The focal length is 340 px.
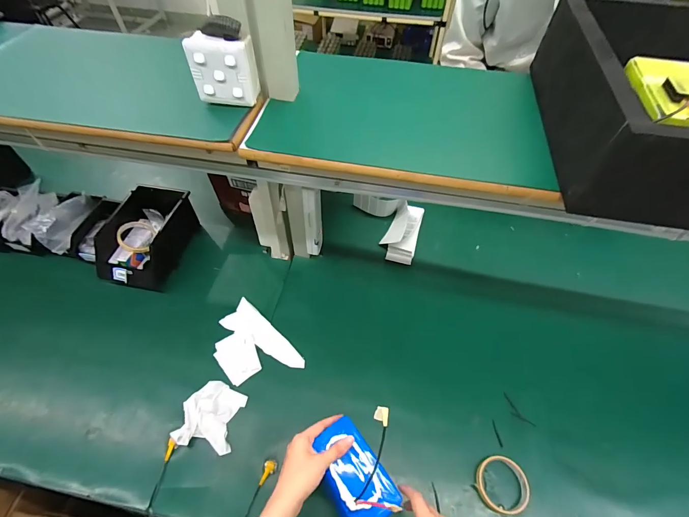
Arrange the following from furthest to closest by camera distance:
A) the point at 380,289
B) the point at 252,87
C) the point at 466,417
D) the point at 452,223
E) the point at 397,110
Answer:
1. the point at 452,223
2. the point at 380,289
3. the point at 466,417
4. the point at 397,110
5. the point at 252,87

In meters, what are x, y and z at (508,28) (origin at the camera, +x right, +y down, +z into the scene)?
(0.475, -0.665, 0.977)

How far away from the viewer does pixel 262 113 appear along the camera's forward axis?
0.519m

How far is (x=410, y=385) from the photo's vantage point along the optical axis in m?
0.749

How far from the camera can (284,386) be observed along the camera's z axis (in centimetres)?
71.6

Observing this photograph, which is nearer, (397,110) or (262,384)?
(397,110)

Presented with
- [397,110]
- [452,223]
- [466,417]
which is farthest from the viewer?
[452,223]

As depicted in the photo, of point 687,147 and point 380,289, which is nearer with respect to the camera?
point 687,147

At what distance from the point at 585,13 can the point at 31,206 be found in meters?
1.297

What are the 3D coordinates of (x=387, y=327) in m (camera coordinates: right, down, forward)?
(0.102, 0.165, 0.804)

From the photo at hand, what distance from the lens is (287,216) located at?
2.624ft

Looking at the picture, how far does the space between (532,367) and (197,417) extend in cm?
70.8

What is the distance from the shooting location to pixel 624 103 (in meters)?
0.348

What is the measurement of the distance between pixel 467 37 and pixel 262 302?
98.7 cm

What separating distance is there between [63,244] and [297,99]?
0.783 m

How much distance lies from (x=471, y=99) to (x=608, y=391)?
0.681m

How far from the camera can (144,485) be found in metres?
0.614

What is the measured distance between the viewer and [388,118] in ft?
1.984

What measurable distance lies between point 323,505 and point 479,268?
707 millimetres

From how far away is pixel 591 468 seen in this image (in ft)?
2.146

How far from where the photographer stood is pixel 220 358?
741 mm

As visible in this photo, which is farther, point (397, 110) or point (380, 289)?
point (380, 289)

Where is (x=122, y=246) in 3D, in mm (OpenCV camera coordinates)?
(-565, -32, 861)
